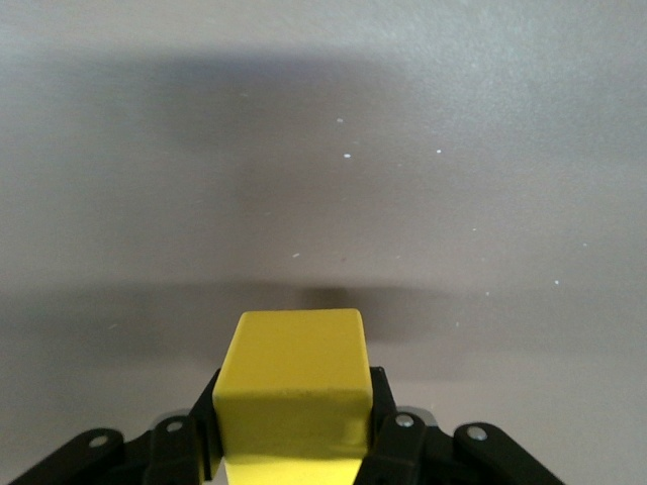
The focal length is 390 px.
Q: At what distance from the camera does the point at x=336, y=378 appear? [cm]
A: The depth is 12 cm.
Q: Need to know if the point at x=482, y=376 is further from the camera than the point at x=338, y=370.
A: yes
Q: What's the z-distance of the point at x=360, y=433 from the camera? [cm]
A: 12 cm, roughly.
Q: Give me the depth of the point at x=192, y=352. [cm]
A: Maybe 20 cm.
